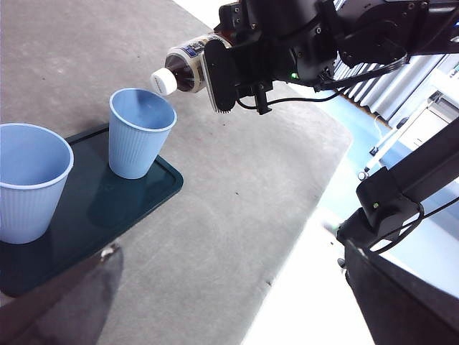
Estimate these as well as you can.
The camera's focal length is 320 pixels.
<question>If the blue cup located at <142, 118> were nudged toward the picture's centre line, which way would it travel, left or right?</question>
<answer>right</answer>
<question>To push the blue cup off the nearer of the photo's left and right edges, which side of it do I poke, right or left?</question>
<answer>right</answer>
<question>Viewing the camera frame through a mirror by mistake, on which side of the gripper would the bottle located at <181, 73> seem to be, right or left?</question>
<answer>right</answer>
